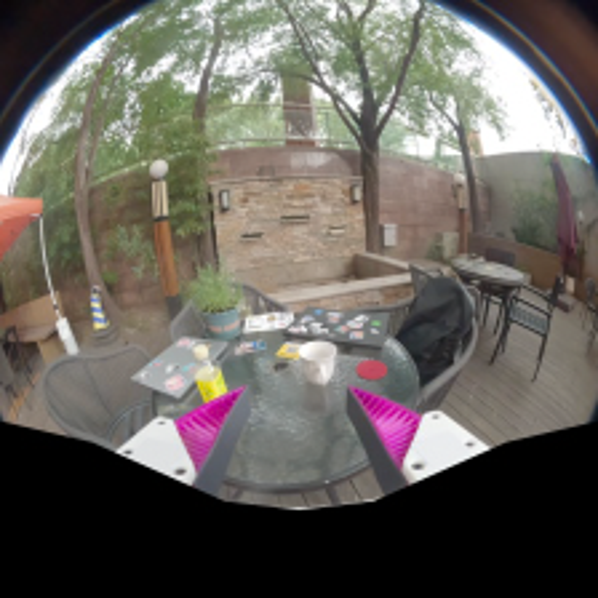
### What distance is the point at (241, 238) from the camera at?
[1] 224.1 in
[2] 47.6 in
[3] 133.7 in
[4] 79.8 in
[3] 133.7 in

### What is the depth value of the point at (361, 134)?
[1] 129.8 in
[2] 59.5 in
[1] 129.8 in

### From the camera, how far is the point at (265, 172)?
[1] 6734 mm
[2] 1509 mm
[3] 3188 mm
[3] 3188 mm

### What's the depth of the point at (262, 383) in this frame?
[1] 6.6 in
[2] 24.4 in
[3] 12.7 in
[2] 24.4 in

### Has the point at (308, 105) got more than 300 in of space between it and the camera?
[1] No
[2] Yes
[1] No

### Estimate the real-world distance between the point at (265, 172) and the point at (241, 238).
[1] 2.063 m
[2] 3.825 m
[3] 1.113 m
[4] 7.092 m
[3] 1.113 m

